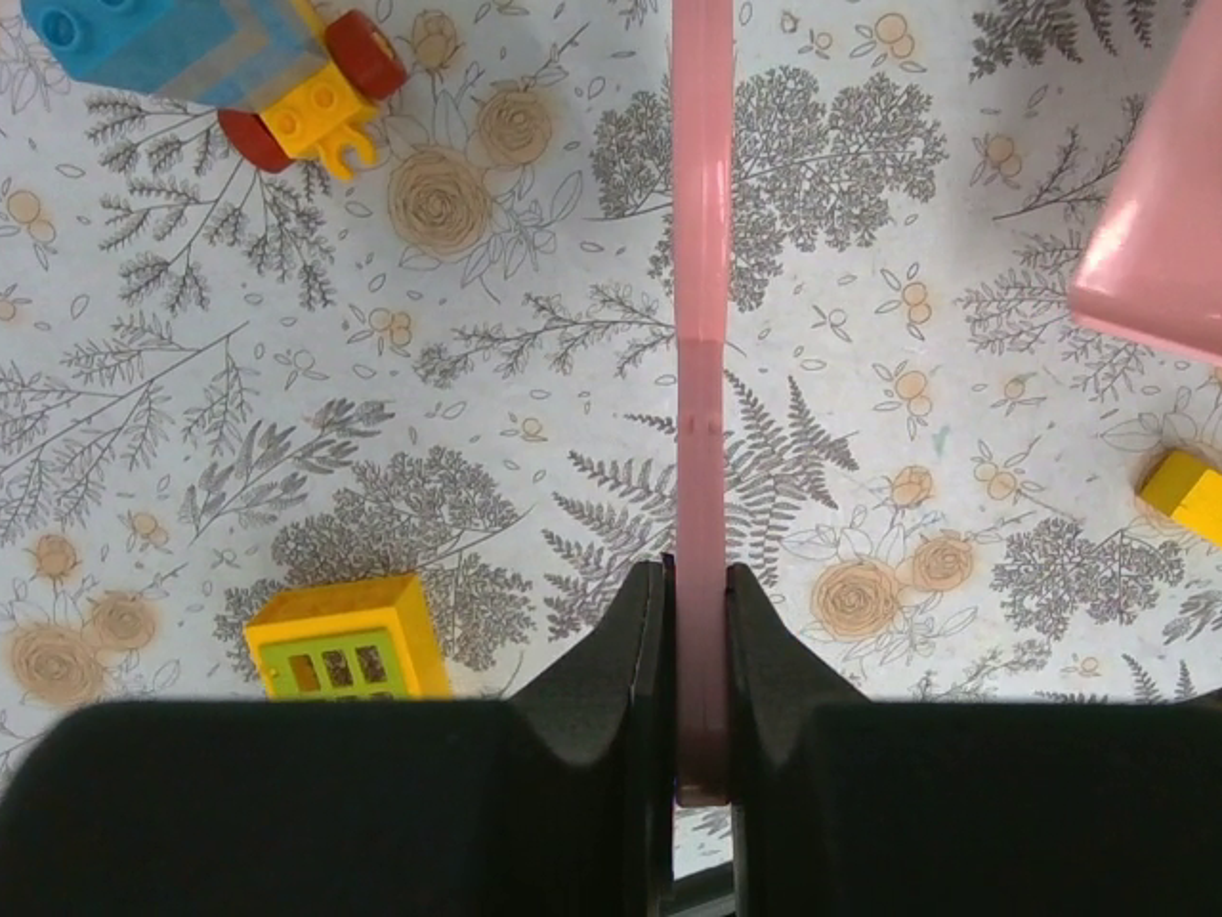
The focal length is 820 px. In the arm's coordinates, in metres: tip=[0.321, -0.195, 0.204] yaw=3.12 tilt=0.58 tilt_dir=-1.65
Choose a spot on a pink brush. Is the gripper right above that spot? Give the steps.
Pink brush: pixel (699, 602)
Spot straight below the gripper: (690, 376)
Offset right in the picture ~ -0.001 m
Offset up in the picture ~ 0.007 m, ignoring height (the point only appears below the landing spot because of the viewpoint)
Picture right, in the arm's axes = (cos(yaw), sin(yaw)) = (cos(3.12), sin(3.12)) = (-1.000, 0.022)
Picture up, in the arm's axes = (-sin(yaw), cos(yaw)) = (-0.022, -1.000)
Move = offset right * picture right + offset up * picture up = -0.001 * (-1.000, 0.022) + 0.007 * (-0.022, -1.000) = (0.001, -0.007) m
Target = tip + move = (0.321, -0.195) + (0.001, -0.007) = (0.322, -0.202) m
Length of the move = sqrt(0.001**2 + (-0.007)**2) = 0.007 m
Lined up (within 0.02 m)? 0.007 < 0.02, so yes
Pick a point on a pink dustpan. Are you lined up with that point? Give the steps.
Pink dustpan: pixel (1200, 281)
Spot straight below the gripper: (690, 376)
Offset right in the picture ~ 0.167 m
Offset up in the picture ~ 0.043 m
Picture right, in the arm's axes = (cos(yaw), sin(yaw)) = (cos(3.12), sin(3.12)) = (-1.000, 0.022)
Picture up, in the arm's axes = (-sin(yaw), cos(yaw)) = (-0.022, -1.000)
Move = offset right * picture right + offset up * picture up = 0.167 * (-1.000, 0.022) + 0.043 * (-0.022, -1.000) = (-0.168, -0.039) m
Target = tip + move = (0.321, -0.195) + (-0.168, -0.039) = (0.153, -0.234) m
Length of the move = sqrt((-0.168)**2 + (-0.039)**2) = 0.172 m
Lined up (within 0.02 m)? 0.172 >= 0.02, so no
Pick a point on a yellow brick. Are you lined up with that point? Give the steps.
Yellow brick: pixel (1188, 491)
Spot straight below the gripper: (690, 376)
Offset right in the picture ~ 0.199 m
Offset up in the picture ~ -0.043 m
Picture right, in the arm's axes = (cos(yaw), sin(yaw)) = (cos(3.12), sin(3.12)) = (-1.000, 0.022)
Picture up, in the arm's axes = (-sin(yaw), cos(yaw)) = (-0.022, -1.000)
Move = offset right * picture right + offset up * picture up = 0.199 * (-1.000, 0.022) + (-0.043) * (-0.022, -1.000) = (-0.198, 0.047) m
Target = tip + move = (0.321, -0.195) + (-0.198, 0.047) = (0.123, -0.148) m
Length of the move = sqrt((-0.198)**2 + 0.047**2) = 0.204 m
Lined up (within 0.02 m)? 0.204 >= 0.02, so no
